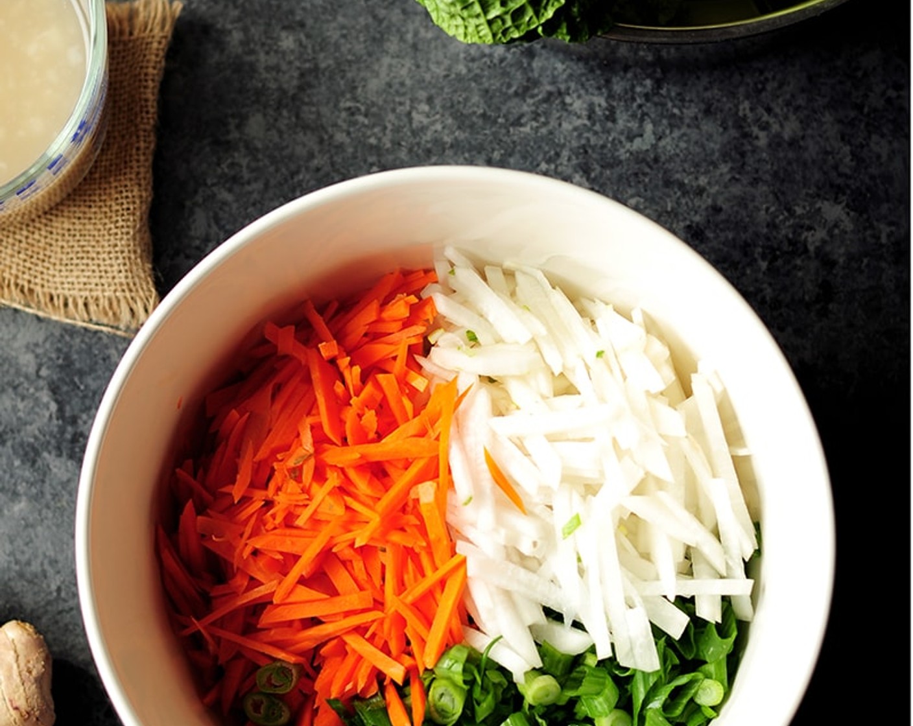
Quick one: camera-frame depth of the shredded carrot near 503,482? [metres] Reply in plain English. Looking through the camera, the shredded carrot near 503,482 is about 0.496 m away.
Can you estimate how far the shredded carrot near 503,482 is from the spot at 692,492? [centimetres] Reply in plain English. The straight-line distance between the spot at 692,492 and the shredded carrot near 503,482 is 5.4 cm.
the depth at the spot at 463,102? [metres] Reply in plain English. From the lens, the spot at 463,102 is about 0.567 m away.
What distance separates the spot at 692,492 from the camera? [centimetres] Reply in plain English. The spot at 692,492 is at a depth of 50.5 cm.
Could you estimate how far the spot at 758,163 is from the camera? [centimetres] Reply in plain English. From where the picture was taken, the spot at 758,163 is about 56.8 cm away.
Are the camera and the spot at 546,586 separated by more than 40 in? No
